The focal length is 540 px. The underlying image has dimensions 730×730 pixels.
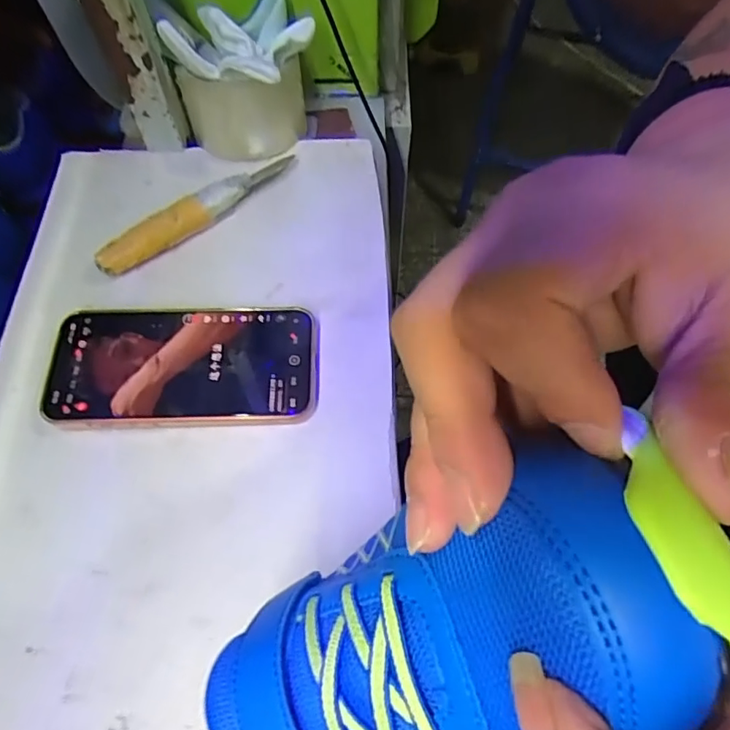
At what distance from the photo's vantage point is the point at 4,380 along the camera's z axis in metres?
0.353

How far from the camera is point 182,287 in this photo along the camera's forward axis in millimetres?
376

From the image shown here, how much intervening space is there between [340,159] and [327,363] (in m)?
0.192

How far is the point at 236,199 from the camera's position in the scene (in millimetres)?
409

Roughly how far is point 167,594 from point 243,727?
15.2 centimetres

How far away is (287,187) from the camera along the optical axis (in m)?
0.421

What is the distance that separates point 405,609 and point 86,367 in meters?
0.274

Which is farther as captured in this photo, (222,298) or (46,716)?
(222,298)

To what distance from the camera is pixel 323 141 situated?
1.467 feet

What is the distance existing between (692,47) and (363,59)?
294mm

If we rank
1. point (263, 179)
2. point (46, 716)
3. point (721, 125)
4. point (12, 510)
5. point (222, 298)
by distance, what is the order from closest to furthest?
1. point (721, 125)
2. point (46, 716)
3. point (12, 510)
4. point (222, 298)
5. point (263, 179)

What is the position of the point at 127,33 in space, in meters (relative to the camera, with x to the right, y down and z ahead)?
(-0.156, -0.217, 0.356)

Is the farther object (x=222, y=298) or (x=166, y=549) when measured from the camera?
(x=222, y=298)

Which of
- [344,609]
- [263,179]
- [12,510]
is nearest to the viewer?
[344,609]

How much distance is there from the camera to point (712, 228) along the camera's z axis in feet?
0.423

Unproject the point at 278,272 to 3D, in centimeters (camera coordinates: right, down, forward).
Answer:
(-6.2, -6.6, 38.9)

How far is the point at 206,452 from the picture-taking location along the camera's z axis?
0.331 meters

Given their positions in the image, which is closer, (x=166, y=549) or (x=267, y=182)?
(x=166, y=549)

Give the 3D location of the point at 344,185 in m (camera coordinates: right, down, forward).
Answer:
(-0.016, -0.143, 0.433)

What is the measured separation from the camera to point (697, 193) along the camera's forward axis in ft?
0.435

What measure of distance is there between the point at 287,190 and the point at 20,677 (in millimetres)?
345

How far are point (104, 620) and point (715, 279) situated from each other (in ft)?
1.029

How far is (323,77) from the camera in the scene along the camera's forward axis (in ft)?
1.602
